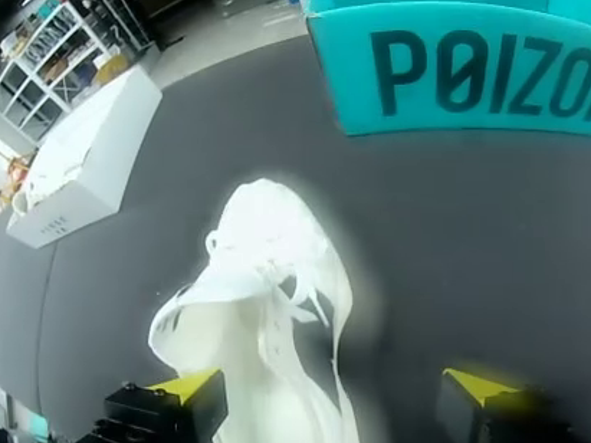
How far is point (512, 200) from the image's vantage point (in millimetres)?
242

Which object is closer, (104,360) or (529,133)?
(529,133)

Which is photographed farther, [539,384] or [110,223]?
[110,223]

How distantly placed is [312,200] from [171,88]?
475 mm

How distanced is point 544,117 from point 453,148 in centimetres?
12.4

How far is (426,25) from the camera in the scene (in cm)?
20.1

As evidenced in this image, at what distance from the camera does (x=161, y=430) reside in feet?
0.193

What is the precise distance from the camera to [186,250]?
0.344 meters

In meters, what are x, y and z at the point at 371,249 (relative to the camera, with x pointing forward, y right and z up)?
(0.269, 0.069, -0.025)

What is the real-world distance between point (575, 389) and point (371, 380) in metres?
0.191

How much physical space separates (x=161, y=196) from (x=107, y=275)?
0.471 feet

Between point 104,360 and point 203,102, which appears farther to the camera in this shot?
point 203,102

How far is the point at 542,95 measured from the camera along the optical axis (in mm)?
220

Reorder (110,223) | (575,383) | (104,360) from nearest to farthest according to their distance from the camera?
(575,383), (104,360), (110,223)

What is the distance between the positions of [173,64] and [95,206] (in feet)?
9.468

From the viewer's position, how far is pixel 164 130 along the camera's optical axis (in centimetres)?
49.6

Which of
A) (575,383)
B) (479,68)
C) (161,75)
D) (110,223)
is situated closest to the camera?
(575,383)

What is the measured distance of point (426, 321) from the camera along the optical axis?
223mm

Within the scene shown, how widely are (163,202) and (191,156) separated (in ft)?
0.257

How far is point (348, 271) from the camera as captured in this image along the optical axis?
0.874 feet

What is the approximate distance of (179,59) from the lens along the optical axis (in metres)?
2.638

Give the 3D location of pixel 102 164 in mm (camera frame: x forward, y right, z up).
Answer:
(413, -311, 101)

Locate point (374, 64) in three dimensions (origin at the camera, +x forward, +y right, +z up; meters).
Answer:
(0.249, 0.067, 0.149)
